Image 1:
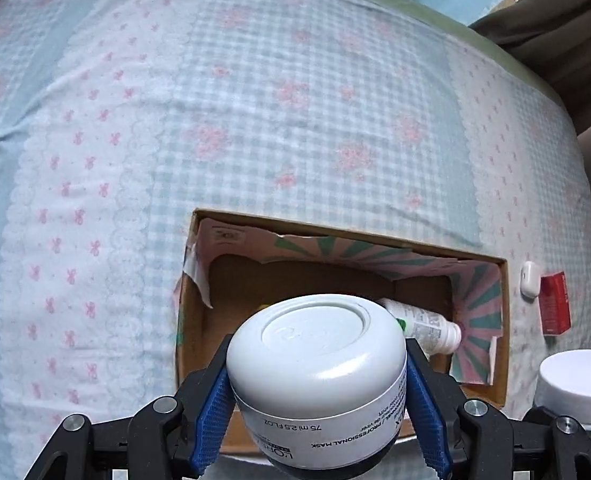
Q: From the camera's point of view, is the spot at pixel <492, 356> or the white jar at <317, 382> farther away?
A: the spot at pixel <492, 356>
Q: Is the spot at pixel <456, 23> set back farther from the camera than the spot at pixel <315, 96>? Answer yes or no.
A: yes
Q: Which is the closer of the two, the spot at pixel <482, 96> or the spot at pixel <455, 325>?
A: the spot at pixel <455, 325>
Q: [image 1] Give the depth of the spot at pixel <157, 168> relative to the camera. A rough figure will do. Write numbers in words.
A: thirty-two centimetres
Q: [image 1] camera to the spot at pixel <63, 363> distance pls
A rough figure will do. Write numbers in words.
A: twenty-five centimetres
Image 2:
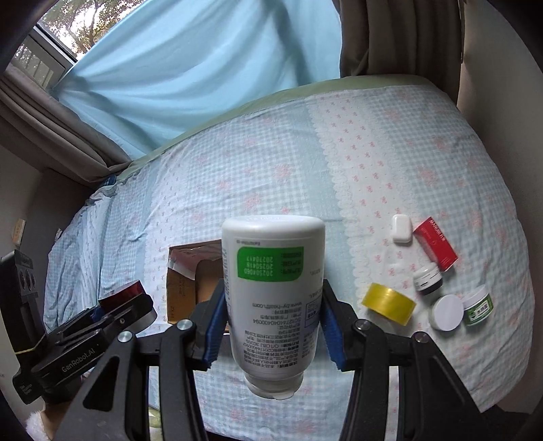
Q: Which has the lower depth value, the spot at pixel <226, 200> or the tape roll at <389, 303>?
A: the tape roll at <389, 303>
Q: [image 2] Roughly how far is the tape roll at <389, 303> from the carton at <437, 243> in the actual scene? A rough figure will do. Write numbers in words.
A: sixteen centimetres
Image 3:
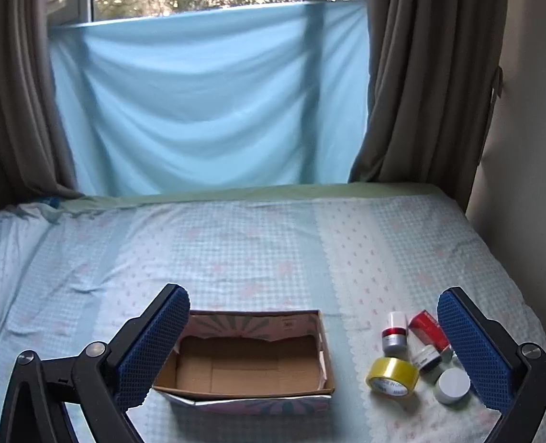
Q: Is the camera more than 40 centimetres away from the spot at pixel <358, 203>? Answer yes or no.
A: yes
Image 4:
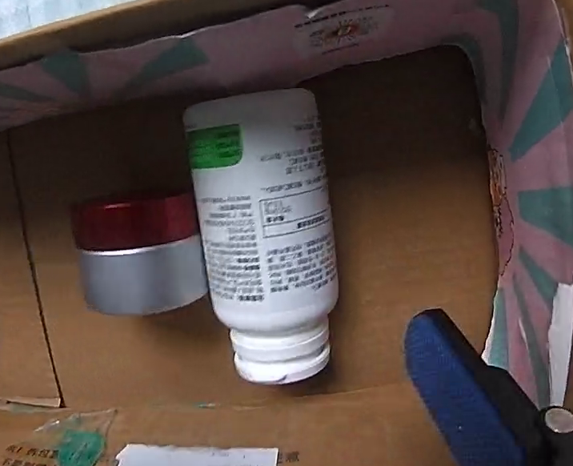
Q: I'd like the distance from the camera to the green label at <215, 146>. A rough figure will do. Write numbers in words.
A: sixteen centimetres
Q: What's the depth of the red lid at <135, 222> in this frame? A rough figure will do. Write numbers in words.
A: seventeen centimetres
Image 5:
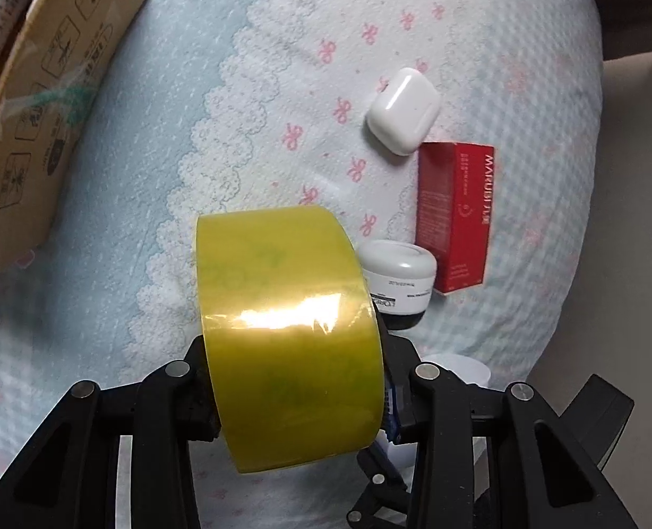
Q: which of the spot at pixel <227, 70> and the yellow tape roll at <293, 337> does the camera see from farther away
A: the spot at pixel <227, 70>
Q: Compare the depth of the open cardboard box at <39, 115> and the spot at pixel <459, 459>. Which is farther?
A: the open cardboard box at <39, 115>
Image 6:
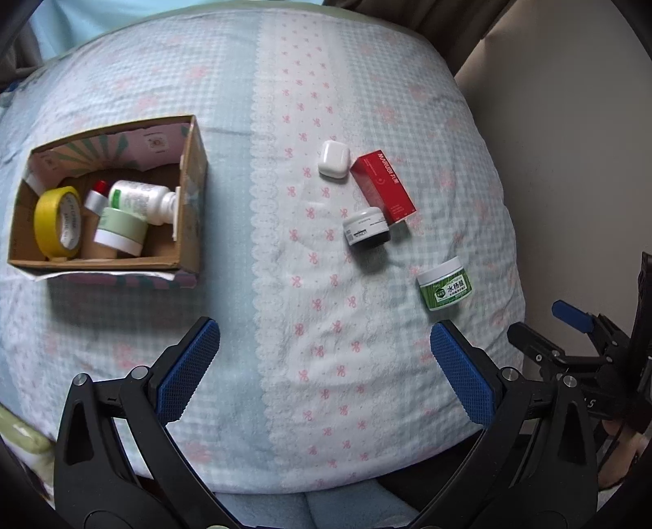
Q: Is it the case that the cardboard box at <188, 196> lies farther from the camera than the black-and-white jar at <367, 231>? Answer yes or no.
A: no
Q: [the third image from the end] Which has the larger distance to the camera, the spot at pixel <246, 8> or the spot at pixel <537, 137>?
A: the spot at pixel <537, 137>
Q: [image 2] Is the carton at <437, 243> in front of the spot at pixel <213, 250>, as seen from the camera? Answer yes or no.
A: yes
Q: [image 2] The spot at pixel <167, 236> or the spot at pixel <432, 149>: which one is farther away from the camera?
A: the spot at pixel <167, 236>
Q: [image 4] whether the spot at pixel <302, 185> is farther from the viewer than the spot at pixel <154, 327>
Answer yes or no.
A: no
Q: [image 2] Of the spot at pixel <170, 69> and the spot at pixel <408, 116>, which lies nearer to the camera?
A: the spot at pixel <408, 116>
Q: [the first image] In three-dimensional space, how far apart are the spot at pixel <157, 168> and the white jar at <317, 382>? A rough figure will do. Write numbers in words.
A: thirty centimetres
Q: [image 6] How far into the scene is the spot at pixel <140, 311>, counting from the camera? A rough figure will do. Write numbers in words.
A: twenty-five centimetres
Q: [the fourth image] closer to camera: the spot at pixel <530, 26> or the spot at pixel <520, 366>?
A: the spot at pixel <530, 26>
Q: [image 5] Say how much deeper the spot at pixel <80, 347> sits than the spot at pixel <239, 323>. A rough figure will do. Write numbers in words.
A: eight centimetres
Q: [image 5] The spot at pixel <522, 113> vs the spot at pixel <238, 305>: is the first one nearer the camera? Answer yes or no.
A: no
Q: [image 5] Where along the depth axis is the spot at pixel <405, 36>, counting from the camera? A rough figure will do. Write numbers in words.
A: nineteen centimetres
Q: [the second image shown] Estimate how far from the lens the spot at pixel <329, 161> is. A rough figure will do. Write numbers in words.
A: forty-seven centimetres
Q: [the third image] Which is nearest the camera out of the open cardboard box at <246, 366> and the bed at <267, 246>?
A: the open cardboard box
